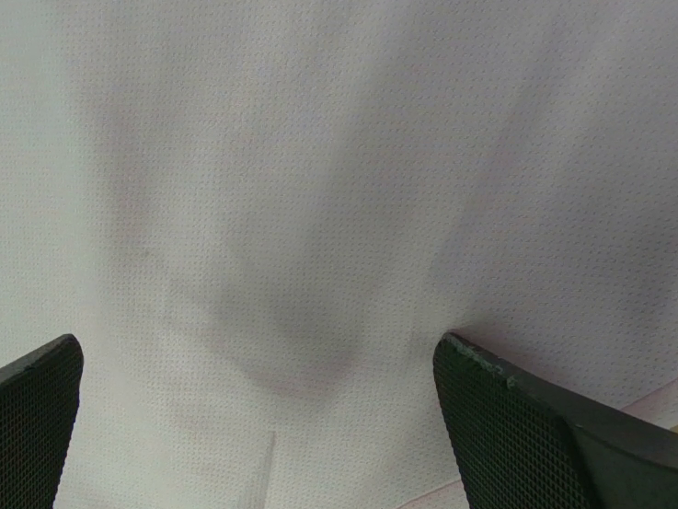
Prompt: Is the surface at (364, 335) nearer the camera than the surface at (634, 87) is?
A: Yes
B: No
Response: B

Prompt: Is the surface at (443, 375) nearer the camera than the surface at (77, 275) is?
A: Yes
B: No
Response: A

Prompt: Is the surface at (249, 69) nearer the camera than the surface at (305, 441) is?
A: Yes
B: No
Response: A

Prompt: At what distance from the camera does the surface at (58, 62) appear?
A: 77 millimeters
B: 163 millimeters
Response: B

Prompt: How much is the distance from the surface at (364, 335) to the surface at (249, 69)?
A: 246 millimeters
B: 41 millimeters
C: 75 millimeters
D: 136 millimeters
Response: C

